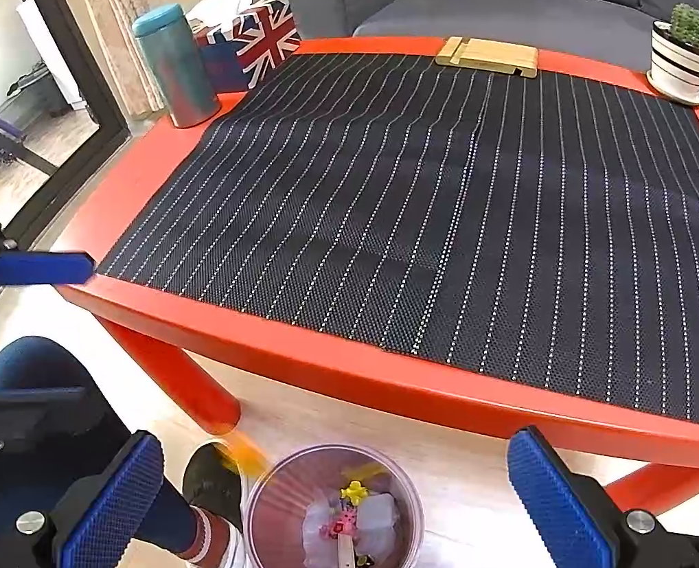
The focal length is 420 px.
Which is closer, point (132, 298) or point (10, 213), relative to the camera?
point (132, 298)

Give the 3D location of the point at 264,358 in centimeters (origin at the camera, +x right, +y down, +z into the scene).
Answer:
(-5.7, 5.0, 27.8)

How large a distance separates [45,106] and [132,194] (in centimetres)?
266.3

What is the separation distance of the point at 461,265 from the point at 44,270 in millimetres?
254

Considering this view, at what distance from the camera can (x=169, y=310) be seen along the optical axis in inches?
11.92

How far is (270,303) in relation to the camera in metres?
0.290

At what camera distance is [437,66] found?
48.5 cm

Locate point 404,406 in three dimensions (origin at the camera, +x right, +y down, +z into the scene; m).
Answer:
(0.034, 0.076, 0.253)

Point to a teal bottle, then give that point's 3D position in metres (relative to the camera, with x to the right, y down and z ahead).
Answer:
(178,66), at (-0.199, -0.264, 0.430)

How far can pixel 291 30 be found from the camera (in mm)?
571

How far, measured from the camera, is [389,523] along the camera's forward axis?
0.553 meters

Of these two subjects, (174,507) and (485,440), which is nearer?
(174,507)

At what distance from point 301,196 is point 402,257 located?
11.3cm

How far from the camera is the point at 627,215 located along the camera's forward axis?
29.0 centimetres

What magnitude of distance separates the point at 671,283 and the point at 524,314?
0.418 ft

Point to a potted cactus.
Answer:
(682, 53)

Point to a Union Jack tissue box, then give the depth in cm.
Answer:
[258,42], 50.9 cm

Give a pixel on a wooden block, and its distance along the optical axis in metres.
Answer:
(488, 55), 0.462 metres

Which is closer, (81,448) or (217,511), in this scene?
(81,448)

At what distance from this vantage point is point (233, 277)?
1.017 feet

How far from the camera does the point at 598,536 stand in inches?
2.36
